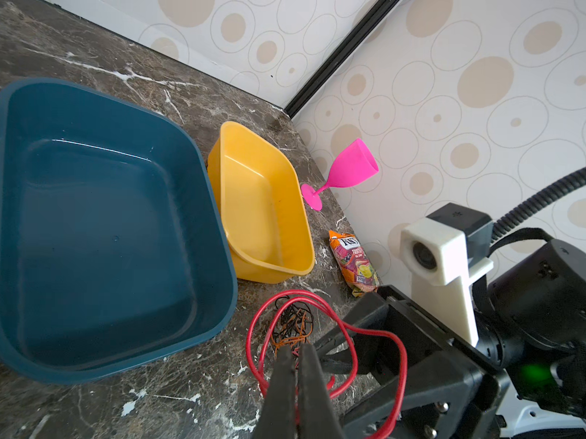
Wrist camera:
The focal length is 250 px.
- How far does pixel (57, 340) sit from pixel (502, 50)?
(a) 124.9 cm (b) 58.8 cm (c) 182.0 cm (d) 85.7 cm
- d
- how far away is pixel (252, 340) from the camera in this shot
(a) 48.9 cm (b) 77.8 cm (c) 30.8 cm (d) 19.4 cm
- c
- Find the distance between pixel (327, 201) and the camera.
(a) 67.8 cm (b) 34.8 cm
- a
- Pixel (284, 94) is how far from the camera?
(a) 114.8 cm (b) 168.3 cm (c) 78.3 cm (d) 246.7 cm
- c
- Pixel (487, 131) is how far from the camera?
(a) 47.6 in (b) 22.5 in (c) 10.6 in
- b
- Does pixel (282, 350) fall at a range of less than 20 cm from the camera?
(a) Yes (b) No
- a
